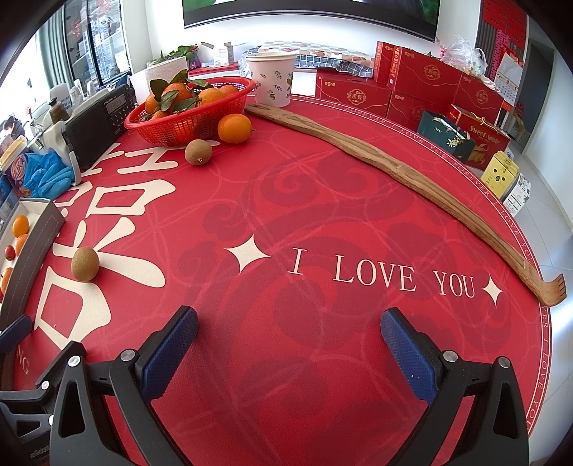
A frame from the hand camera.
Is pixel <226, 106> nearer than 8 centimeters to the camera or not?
No

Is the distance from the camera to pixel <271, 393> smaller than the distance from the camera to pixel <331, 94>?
Yes

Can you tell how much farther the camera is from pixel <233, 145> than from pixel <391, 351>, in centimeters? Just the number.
11.2

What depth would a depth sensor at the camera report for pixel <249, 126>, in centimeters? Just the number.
19.9

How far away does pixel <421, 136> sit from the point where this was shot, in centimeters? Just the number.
25.2

